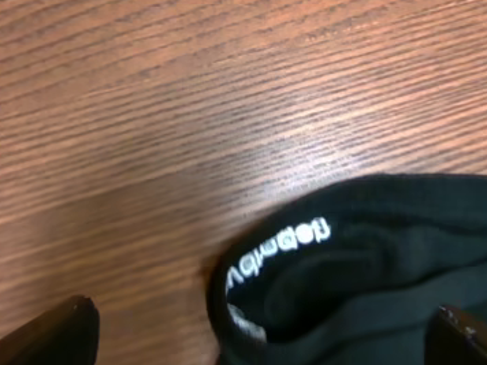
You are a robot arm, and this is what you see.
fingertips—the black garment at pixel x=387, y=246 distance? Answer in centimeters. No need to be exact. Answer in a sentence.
The fingertips are 8 centimetres from the black garment at pixel x=387, y=246.
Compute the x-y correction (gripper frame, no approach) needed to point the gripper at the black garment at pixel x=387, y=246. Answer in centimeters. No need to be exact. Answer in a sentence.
The in-plane displacement from the gripper axis to the black garment at pixel x=387, y=246 amounts to 5 centimetres right and 3 centimetres down.
